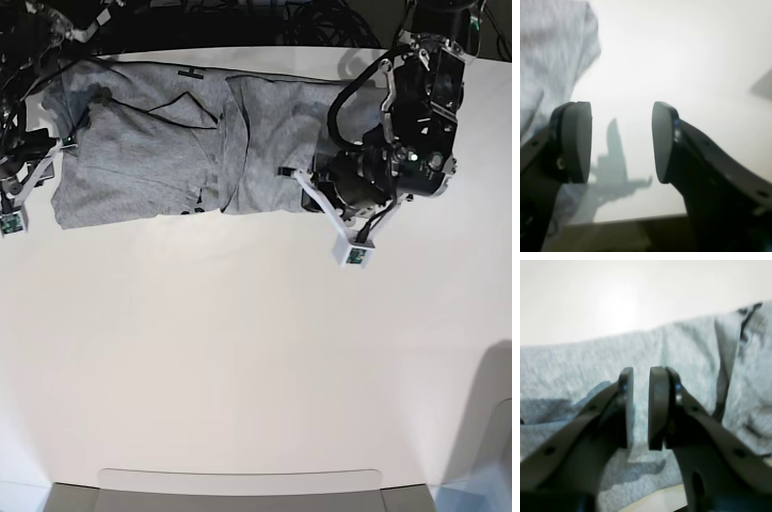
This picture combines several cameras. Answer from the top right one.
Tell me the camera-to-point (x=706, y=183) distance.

7 centimeters

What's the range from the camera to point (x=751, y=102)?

28 centimeters

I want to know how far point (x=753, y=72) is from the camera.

27 centimeters

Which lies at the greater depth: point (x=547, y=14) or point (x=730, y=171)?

point (x=547, y=14)

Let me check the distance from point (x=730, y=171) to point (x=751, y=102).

25 centimeters

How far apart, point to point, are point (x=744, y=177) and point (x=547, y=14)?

20 centimeters

